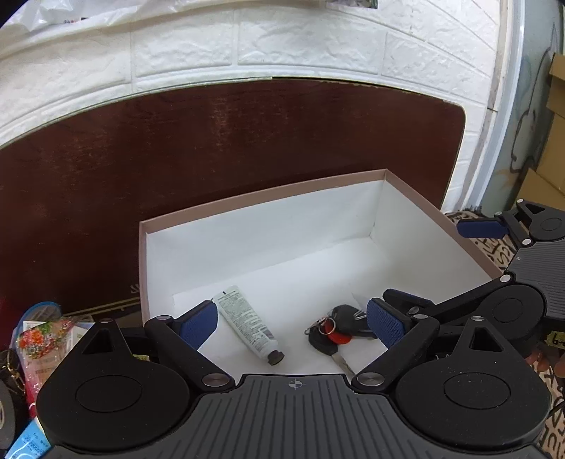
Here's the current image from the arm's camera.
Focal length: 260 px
3D dist the surface at (420, 164) to the surface at (336, 349): 0.300 m
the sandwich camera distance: not in the image
the tube z-depth: 0.272 m
est. distance the surface at (216, 239) to the box at pixel (433, 212): 0.245 m
